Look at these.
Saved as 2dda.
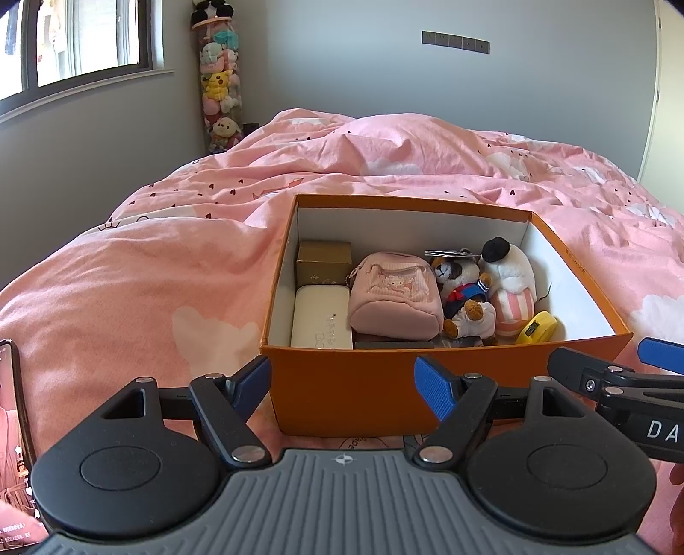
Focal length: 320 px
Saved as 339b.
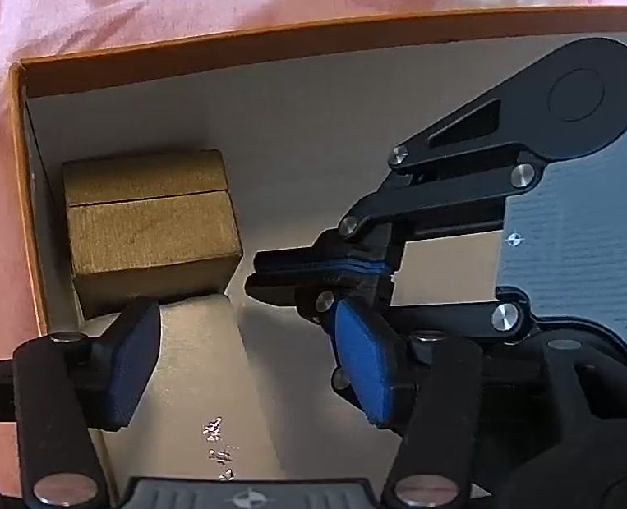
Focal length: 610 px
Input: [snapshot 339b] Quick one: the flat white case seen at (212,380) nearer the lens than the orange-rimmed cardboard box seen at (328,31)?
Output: No.
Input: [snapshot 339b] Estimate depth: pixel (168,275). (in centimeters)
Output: 20.9
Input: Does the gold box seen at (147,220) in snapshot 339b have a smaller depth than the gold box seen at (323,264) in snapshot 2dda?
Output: Yes.
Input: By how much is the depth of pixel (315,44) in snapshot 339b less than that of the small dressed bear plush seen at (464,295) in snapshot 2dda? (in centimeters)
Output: 12.8
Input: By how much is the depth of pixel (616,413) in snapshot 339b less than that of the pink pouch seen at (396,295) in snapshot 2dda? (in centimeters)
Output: 21.6
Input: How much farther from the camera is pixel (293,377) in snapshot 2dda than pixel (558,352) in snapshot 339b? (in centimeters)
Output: 8.5
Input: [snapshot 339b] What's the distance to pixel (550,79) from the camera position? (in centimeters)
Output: 16.2
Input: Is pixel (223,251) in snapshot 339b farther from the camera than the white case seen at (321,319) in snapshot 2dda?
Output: No.
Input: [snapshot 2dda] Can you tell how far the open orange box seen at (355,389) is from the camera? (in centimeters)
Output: 19.5
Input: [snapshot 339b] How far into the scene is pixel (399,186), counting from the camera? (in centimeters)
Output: 19.3
